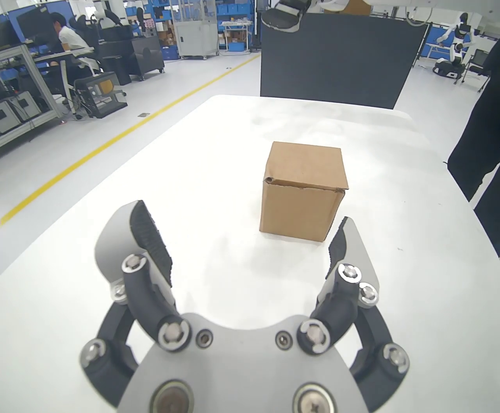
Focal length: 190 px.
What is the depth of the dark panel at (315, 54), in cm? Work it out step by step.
Actual size ≈ 73.5 cm
Opposite edges: (261, 49), (413, 64)
Apparent size = √((413 - 261)² + (64 - 49)²) = 153 px
Distance = focal length × actual size / apparent size = 190 × 73.5 / 153 = 91.3 cm
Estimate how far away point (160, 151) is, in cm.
39.2
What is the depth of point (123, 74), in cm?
340.9
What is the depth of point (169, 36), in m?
5.261
